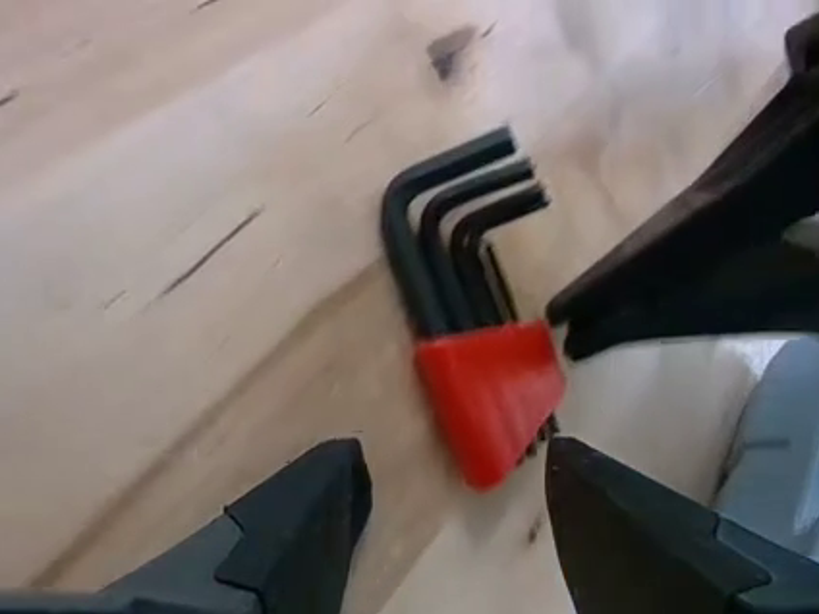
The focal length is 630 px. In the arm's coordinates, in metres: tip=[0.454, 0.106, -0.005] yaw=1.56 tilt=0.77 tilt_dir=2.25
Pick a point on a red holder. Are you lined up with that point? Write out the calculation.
Red holder: at (489, 394)
Going straight down, the gripper lands at: (415, 459)
Offset right in the image ≈ 0.013 m
Offset up in the image ≈ 0.012 m
Image right, in the arm's axes = (cos(yaw), sin(yaw)) = (cos(1.56), sin(1.56)) = (0.011, 1.000)
Image up, in the arm's axes = (-sin(yaw), cos(yaw)) = (-1.000, 0.011)
Move = offset right × image right + offset up × image up = 0.013 × (0.011, 1.000) + 0.012 × (-1.000, 0.011) = (-0.012, 0.013) m
Goal = tip + move = (0.454, 0.106) + (-0.012, 0.013) = (0.442, 0.119) m
Length of the move = √((-0.012)² + 0.013²) = 0.018 m
Lined up (within 0.02 m)? 0.018 < 0.02, so yes
